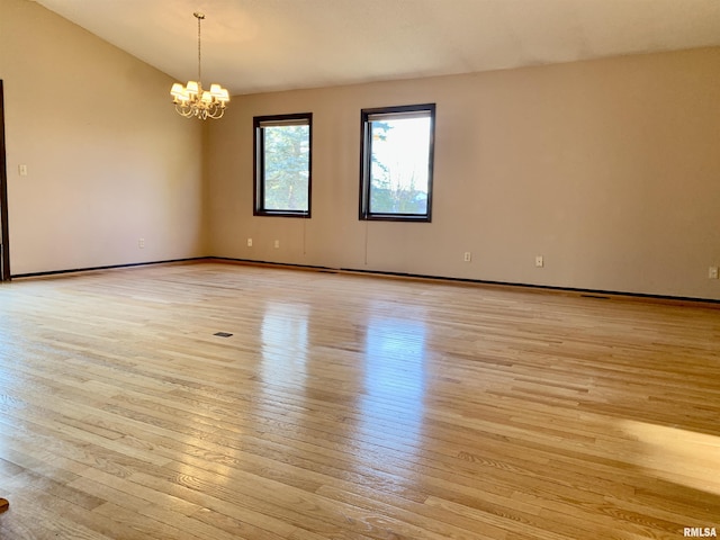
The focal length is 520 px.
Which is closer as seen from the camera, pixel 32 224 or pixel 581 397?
pixel 581 397

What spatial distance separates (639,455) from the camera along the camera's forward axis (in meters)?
2.08

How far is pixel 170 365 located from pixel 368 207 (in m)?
4.69

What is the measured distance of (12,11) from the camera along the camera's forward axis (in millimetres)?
5898

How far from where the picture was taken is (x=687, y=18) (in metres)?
4.81

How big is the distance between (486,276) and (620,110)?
93.7 inches

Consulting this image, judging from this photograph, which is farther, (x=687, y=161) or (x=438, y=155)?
(x=438, y=155)

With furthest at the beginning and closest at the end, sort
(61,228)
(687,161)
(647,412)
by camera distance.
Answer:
(61,228)
(687,161)
(647,412)

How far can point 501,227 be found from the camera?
21.2ft

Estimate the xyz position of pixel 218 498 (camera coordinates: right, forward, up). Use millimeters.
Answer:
(-459, 1700, -744)

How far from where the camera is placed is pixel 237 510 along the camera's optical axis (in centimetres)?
164

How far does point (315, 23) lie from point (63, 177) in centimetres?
370

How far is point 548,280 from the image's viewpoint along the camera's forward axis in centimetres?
627

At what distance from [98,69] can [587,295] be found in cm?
675

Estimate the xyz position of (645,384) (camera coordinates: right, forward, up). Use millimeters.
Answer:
(1616, 2965, -647)

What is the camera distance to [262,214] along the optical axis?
8195 millimetres

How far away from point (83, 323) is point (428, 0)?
167 inches

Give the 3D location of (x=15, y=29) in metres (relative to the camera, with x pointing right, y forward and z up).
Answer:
(-3.91, 5.93, 2.72)

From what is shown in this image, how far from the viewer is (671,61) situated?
5.43 metres

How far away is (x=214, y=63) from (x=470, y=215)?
13.3 feet

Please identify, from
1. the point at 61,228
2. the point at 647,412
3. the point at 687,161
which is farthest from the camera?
the point at 61,228

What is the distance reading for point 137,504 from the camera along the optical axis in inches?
65.2

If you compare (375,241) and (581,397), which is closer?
(581,397)
